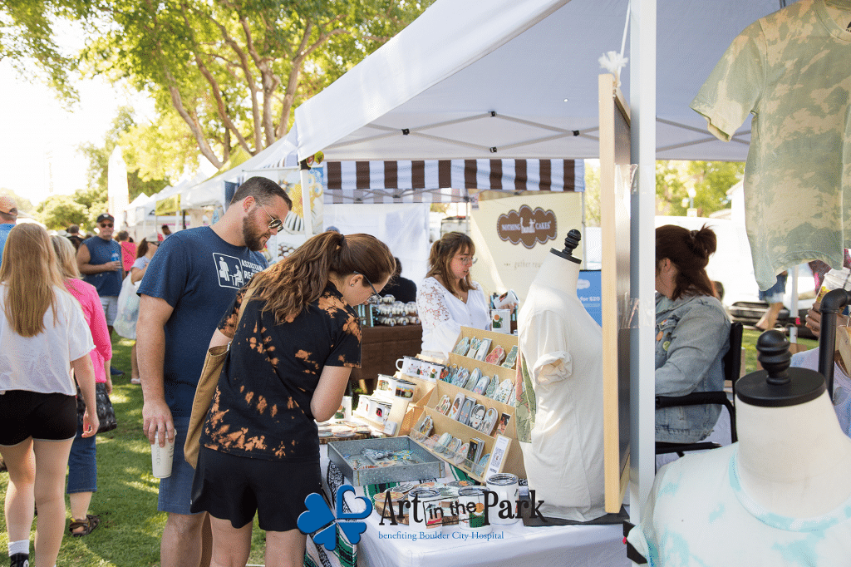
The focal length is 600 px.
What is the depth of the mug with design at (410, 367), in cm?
320.1
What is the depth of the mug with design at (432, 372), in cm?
300.0
